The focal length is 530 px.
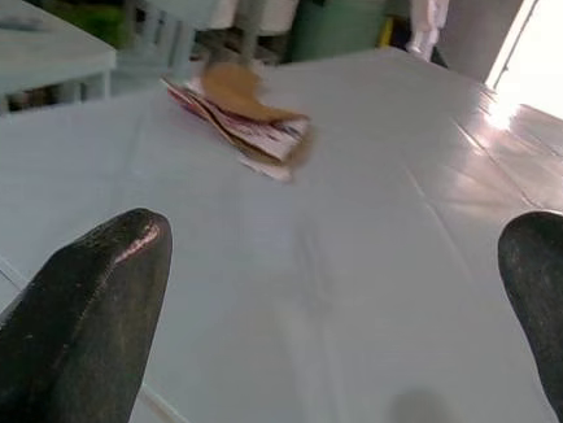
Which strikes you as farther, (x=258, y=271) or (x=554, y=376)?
(x=258, y=271)

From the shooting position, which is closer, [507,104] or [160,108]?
[160,108]

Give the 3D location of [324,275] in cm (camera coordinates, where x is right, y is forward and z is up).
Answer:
(2.0, 25.1, -3.0)

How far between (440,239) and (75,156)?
209mm

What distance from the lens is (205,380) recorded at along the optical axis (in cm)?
18.8

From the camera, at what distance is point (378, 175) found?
36.0cm

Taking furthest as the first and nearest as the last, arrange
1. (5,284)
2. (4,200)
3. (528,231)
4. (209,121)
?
1. (209,121)
2. (4,200)
3. (5,284)
4. (528,231)

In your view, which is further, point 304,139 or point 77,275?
point 304,139

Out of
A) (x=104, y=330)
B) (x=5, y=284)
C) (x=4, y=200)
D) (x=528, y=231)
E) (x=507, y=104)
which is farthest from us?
(x=507, y=104)

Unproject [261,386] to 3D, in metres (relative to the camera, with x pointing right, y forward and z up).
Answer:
(-0.008, 0.191, -0.062)

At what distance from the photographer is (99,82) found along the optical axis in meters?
1.180

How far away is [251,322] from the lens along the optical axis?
0.707ft

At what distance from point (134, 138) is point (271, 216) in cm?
10.0

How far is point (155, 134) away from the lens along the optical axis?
0.328 metres

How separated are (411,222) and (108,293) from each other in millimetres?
265

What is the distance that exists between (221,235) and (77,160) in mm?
91

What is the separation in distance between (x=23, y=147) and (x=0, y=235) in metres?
0.074

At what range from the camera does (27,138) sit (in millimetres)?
287

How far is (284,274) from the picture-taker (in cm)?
24.5

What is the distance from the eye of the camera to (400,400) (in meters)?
0.201

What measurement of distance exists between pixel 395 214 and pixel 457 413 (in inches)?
5.45

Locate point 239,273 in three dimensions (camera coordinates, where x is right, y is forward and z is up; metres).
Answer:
(-0.019, 0.238, -0.027)

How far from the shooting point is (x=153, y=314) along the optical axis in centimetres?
9.8
